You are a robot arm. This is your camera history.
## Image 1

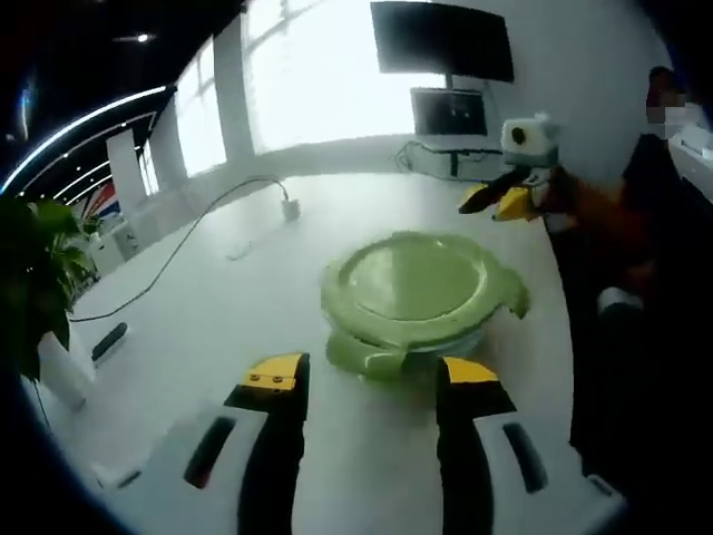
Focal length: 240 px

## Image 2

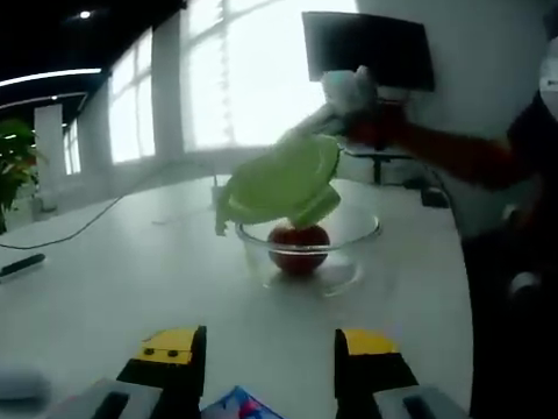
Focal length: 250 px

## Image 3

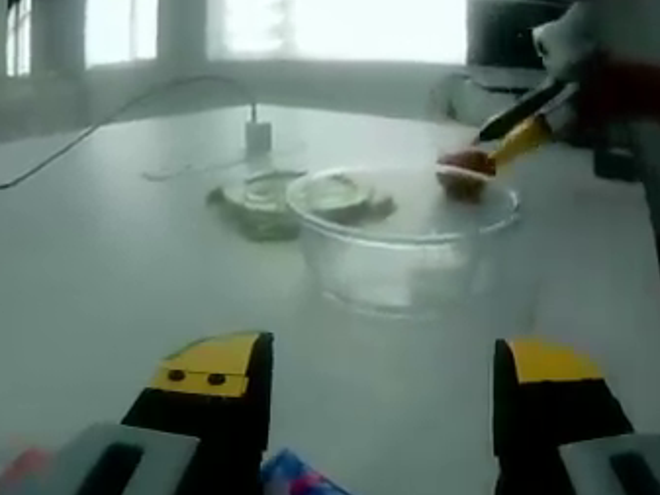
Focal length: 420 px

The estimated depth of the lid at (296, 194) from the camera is 0.30 m.
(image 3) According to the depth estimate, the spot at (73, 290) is 0.27 m from the camera.
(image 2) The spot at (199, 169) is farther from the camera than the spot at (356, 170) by 1.06 m.
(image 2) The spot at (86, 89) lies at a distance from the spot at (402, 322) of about 5.82 m.
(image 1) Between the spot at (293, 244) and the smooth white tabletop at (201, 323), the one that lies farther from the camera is the spot at (293, 244).
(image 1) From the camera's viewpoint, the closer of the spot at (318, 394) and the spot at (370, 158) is the spot at (318, 394).
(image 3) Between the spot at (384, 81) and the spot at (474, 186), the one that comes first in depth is the spot at (474, 186).
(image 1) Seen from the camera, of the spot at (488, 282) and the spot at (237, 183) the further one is the spot at (237, 183).
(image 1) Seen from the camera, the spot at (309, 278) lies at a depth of 0.36 m.
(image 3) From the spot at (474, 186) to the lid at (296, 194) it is 0.14 m.
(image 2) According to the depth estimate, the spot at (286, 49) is 1.56 m from the camera.
